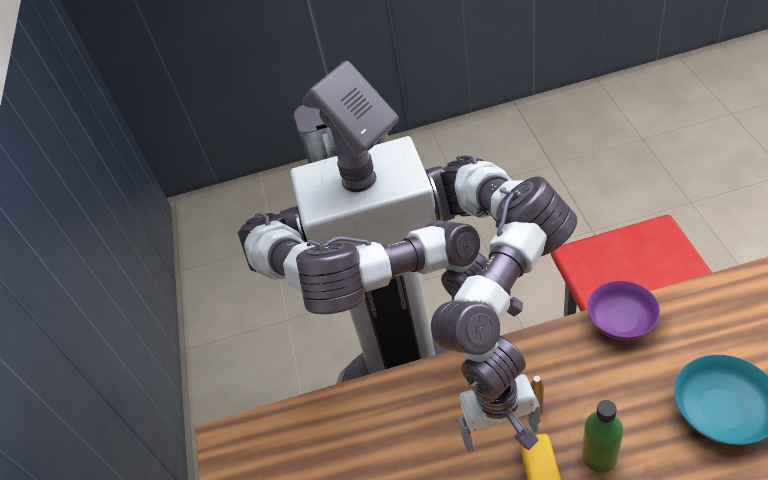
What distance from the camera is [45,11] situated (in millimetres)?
2313

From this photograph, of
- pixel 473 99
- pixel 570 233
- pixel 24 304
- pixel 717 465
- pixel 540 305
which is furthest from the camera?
pixel 473 99

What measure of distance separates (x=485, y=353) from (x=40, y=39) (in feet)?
5.940

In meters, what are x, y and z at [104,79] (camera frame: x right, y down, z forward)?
(-1.073, -0.616, 2.820)

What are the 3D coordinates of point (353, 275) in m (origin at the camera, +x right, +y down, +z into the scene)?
(-0.047, 0.054, 1.127)

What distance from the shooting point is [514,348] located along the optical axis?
1.051 meters

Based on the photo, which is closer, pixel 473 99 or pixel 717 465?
pixel 717 465

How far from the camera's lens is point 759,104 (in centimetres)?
312.0

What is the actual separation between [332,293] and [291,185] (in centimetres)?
217.4

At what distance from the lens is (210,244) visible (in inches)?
121.10

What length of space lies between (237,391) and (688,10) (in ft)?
8.235

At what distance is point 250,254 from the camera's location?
4.499 feet

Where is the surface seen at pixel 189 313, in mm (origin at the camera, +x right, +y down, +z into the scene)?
(-754, 285, 2849)

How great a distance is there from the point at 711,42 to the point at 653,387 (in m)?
2.571

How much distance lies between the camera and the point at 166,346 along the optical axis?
2580mm

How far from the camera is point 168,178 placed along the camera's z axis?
323.1 cm

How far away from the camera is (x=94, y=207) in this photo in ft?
7.361

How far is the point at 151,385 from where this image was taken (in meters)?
2.298

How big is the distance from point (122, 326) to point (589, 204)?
1787 millimetres

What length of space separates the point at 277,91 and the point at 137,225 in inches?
32.25

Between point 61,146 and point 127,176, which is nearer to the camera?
point 61,146

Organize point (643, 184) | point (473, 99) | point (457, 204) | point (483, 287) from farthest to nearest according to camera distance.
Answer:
point (473, 99)
point (643, 184)
point (457, 204)
point (483, 287)

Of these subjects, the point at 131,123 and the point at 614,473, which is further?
the point at 131,123
